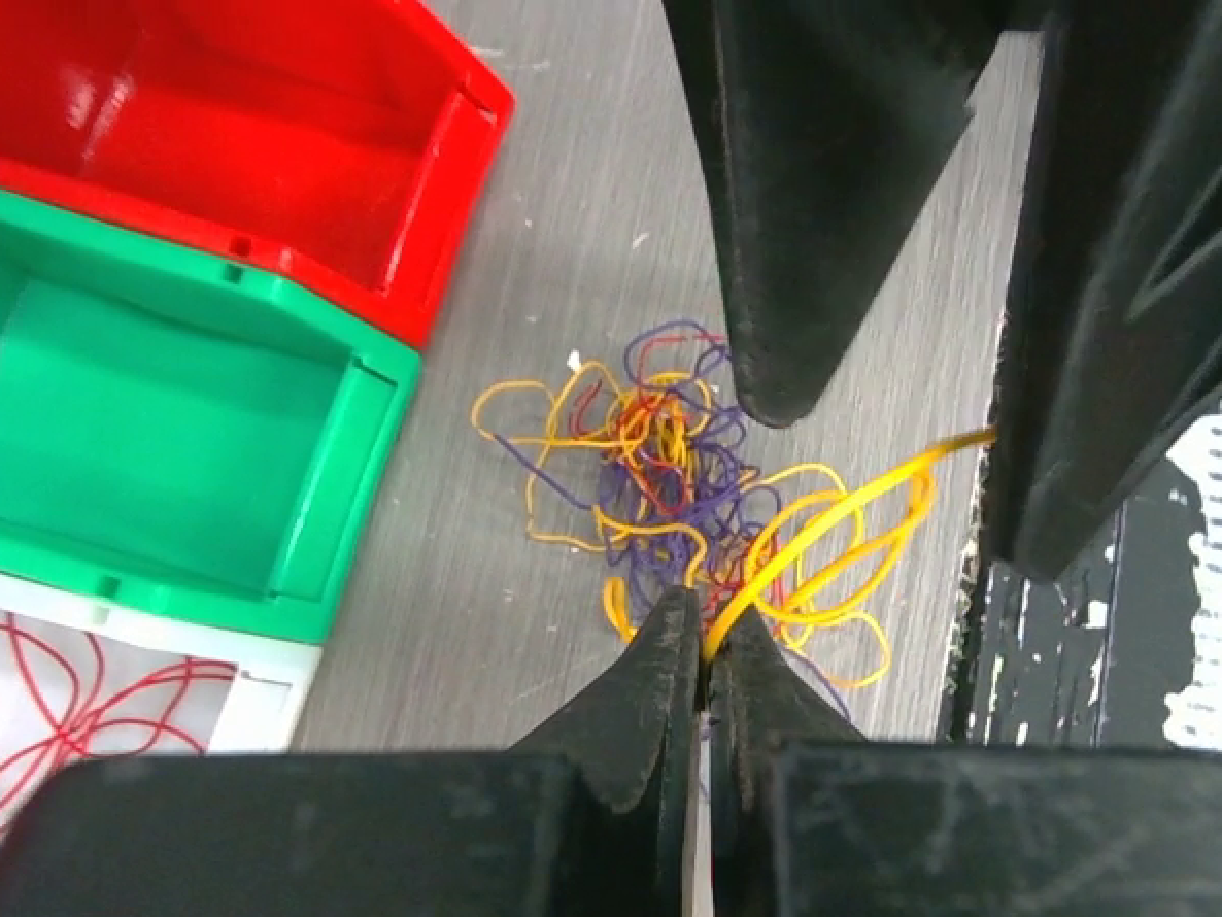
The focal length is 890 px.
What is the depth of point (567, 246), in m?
0.402
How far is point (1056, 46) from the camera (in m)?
0.080
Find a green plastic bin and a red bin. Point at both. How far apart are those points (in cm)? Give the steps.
Green plastic bin: pixel (122, 406), depth: about 36.5 cm
Red bin: pixel (262, 128), depth: about 38.8 cm
Offset in the image plane: about 13.3 cm
Depth offset = 38.8 - 36.5 = 2.3 cm
Straight-line distance = sqrt(offset in the image plane^2 + depth offset^2) = sqrt(13.3^2 + 2.3^2) = 13.5 cm
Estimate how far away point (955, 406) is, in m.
0.417
